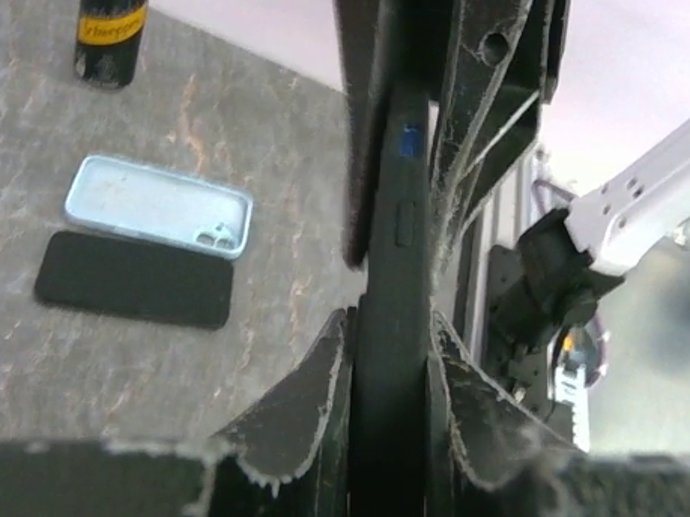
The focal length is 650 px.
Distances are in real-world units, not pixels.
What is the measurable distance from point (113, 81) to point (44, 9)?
0.427 feet

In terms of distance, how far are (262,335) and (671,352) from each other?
47.2 centimetres

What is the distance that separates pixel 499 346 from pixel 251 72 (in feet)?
1.36

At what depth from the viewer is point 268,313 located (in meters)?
0.57

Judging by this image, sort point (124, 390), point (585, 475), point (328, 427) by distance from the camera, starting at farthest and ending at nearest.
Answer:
point (124, 390) > point (328, 427) > point (585, 475)

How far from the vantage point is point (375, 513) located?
0.12m

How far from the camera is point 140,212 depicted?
585 millimetres

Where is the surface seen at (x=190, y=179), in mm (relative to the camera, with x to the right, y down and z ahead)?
(-145, -75, 625)

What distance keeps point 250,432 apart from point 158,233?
52.3 centimetres

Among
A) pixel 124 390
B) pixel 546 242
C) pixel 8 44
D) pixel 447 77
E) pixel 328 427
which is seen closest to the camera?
pixel 328 427

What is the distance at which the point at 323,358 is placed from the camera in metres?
0.11

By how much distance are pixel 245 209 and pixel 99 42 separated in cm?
20.3

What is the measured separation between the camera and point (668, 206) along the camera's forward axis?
0.47 metres

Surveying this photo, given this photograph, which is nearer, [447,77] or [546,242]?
[447,77]

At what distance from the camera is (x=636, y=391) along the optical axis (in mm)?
664

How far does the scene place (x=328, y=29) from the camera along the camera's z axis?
0.78 m

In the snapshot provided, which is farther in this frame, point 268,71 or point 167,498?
point 268,71

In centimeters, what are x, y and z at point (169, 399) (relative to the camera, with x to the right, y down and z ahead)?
(-13.1, 10.5, 50.2)

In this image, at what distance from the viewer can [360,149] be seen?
8.15 inches

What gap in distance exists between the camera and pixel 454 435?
77 mm

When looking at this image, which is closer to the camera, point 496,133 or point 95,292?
point 496,133

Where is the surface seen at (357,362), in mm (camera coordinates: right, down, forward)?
(2, 19, 122)

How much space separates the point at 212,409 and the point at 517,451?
0.46 metres
